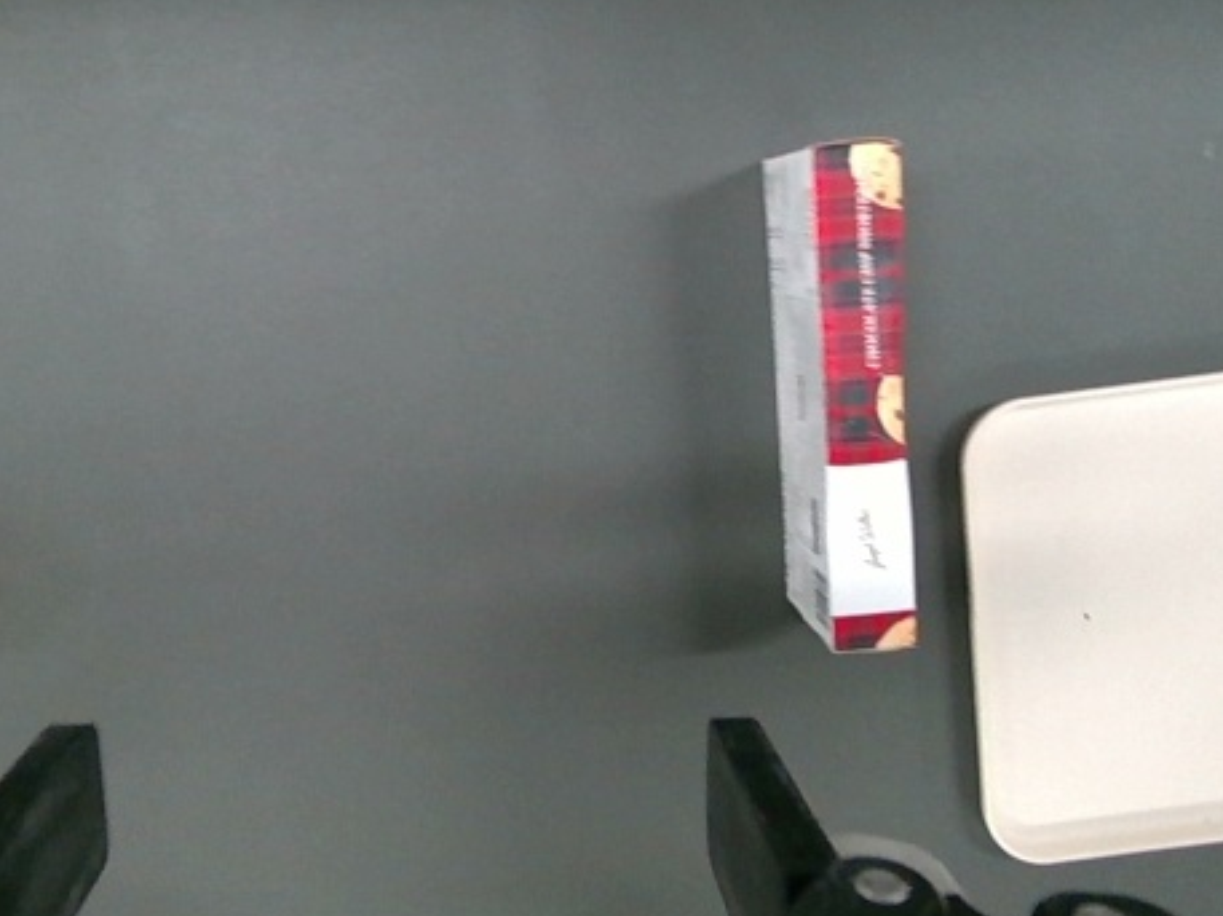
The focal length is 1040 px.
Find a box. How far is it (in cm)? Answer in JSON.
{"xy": [830, 196], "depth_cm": 45.4}
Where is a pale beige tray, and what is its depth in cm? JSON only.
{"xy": [1141, 518], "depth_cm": 56.0}
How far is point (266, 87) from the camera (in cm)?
52.6
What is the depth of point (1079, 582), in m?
0.563
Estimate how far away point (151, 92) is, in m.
0.525
